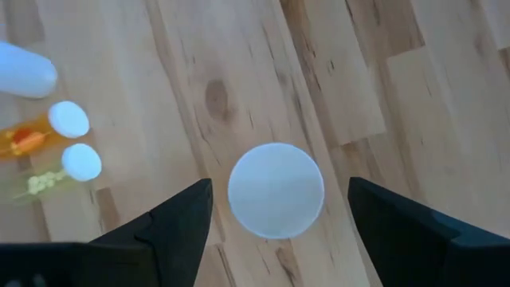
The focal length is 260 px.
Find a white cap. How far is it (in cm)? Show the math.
Position in the image: (82, 166)
Edges: (72, 145), (90, 180)
Apparent size = sqrt((90 - 72)^2 + (180 - 145)^2) = 39 px
Actual size ≈ 2.7 cm
Depth = focal length * actual size / apparent size = 260 * 2.7 / 39 = 18.0 cm
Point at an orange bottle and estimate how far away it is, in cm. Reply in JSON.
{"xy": [60, 124], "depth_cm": 17.5}
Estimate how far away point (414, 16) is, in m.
0.182
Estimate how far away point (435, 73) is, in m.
0.180
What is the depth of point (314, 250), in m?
0.183
